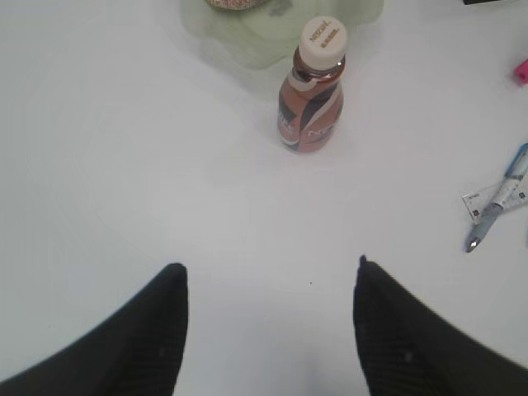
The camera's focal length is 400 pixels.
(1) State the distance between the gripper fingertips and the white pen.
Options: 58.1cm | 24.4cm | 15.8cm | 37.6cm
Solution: 37.6cm
